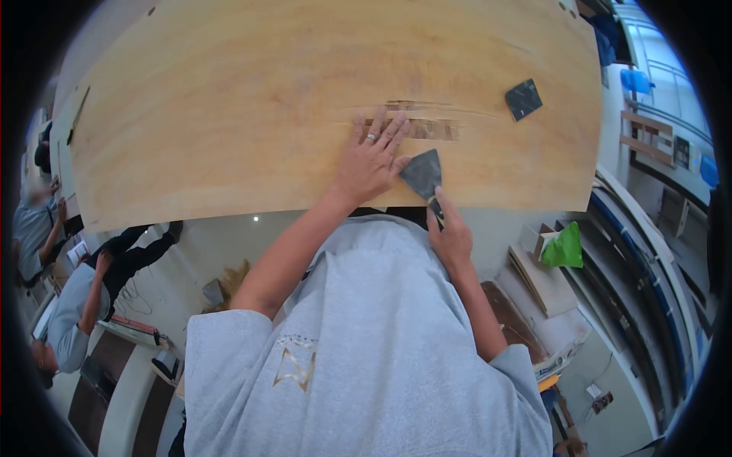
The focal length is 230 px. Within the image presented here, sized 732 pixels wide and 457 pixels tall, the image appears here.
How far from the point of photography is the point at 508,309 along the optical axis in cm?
136.6

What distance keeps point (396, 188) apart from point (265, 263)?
282mm

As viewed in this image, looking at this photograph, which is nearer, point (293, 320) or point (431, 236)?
point (293, 320)

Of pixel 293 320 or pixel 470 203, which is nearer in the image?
pixel 293 320

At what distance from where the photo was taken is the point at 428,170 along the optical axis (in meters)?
0.448

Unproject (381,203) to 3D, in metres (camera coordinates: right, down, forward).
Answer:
(0.024, -0.075, 0.470)

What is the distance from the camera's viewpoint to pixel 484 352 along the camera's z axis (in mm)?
393

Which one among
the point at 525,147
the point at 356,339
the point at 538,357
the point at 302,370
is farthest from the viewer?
the point at 538,357

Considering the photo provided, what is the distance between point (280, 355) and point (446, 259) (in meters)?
0.351

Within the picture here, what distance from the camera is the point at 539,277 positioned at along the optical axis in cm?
129.4

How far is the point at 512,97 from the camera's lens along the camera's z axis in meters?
0.367

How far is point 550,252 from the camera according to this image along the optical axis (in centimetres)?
122.8

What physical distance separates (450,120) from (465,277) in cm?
31.9

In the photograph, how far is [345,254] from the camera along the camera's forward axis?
401 millimetres

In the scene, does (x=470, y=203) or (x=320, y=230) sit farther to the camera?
(x=470, y=203)

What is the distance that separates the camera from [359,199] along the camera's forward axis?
41.1cm

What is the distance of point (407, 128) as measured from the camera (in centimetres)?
40.3

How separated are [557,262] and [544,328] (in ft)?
1.513

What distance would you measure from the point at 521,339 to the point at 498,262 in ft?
2.190

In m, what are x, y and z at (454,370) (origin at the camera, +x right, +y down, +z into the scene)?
(0.094, 0.144, 0.217)

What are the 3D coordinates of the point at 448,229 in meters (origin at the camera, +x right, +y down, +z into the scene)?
(0.149, -0.020, 0.429)

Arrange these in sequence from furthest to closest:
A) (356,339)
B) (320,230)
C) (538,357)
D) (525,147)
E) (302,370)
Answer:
(538,357) → (525,147) → (320,230) → (356,339) → (302,370)

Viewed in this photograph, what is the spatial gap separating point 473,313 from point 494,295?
1391 mm
